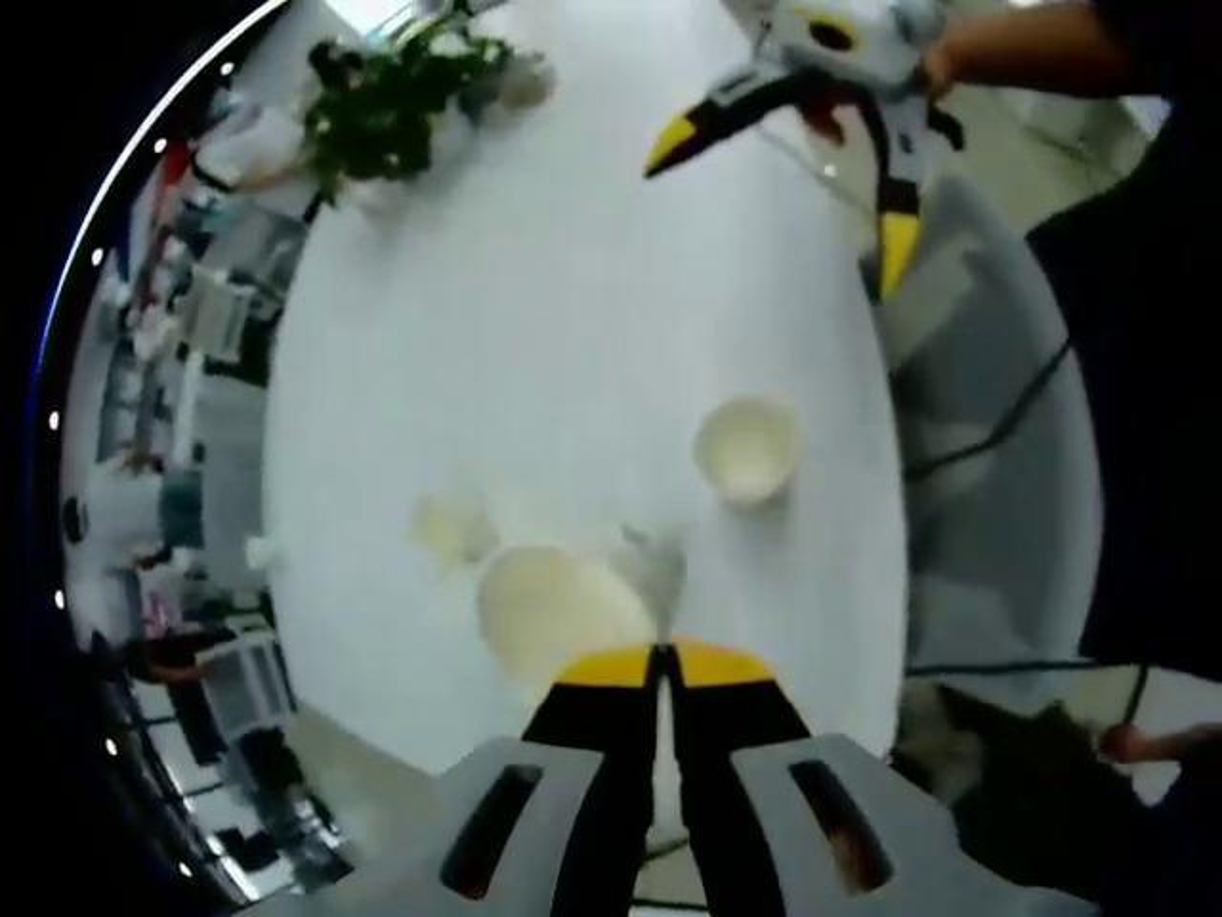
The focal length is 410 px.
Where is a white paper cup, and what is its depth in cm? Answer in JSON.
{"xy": [749, 444], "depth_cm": 28.5}
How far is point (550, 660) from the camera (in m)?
0.117
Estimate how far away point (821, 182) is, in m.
0.366
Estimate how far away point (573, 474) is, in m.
0.416
